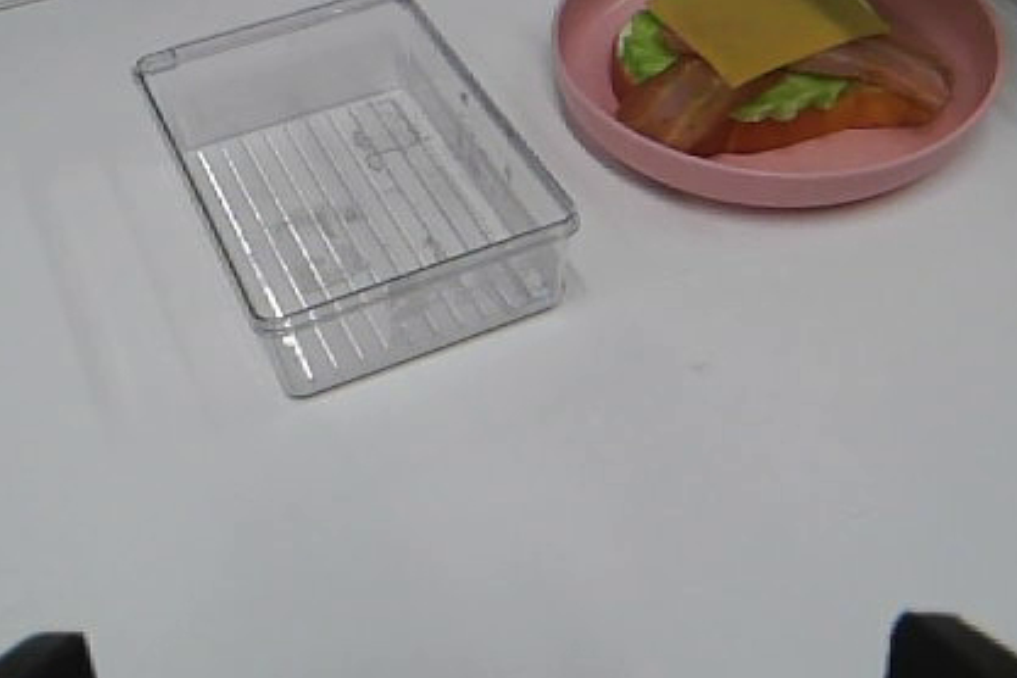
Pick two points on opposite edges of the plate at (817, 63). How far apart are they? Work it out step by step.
Physical size ≈ 20.2 cm
Edges: (557, 63), (1001, 63)
Size in pixels = 1001 - 557 = 444 px
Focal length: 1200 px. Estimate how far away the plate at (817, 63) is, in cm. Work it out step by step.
Depth = focal length × physical size / size in pixels = 1200 × 20.2 / 444 = 54.6 cm
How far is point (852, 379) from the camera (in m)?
0.464
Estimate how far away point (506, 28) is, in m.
0.634
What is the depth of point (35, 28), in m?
0.650
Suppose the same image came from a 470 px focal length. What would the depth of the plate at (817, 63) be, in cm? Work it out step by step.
Depth = focal length × physical size / size in pixels = 470 × 20.2 / 444 = 21.4 cm
